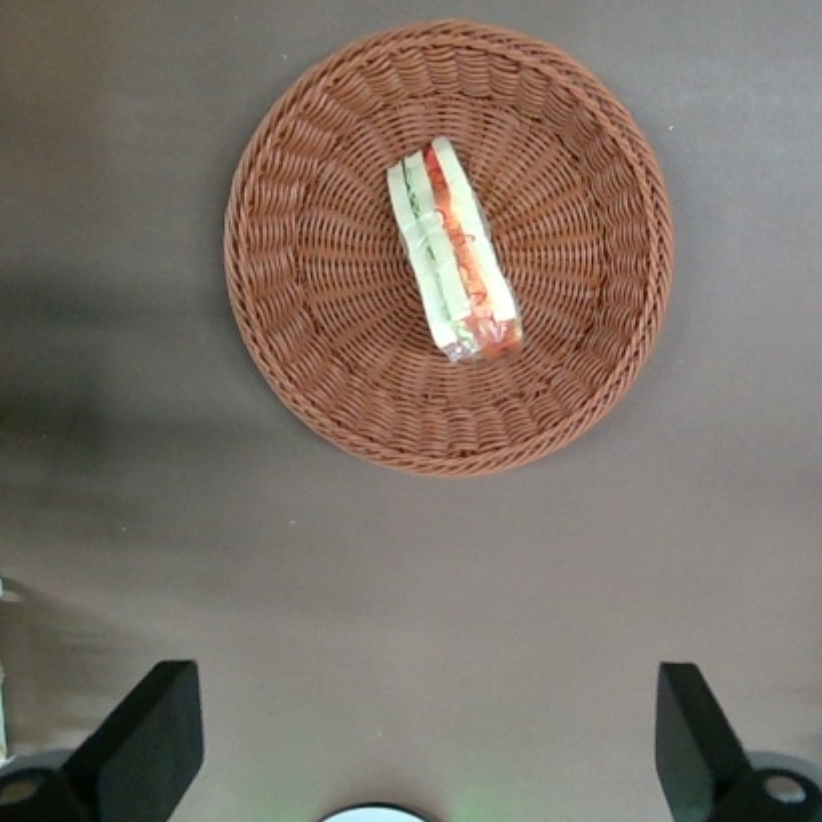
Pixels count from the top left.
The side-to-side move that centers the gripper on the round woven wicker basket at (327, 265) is 102 millimeters left.
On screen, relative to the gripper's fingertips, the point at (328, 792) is lower.
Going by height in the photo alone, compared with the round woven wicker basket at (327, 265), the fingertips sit lower.
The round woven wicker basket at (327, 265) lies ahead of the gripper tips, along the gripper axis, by 407 millimeters.
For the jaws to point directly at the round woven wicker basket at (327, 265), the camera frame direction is up.
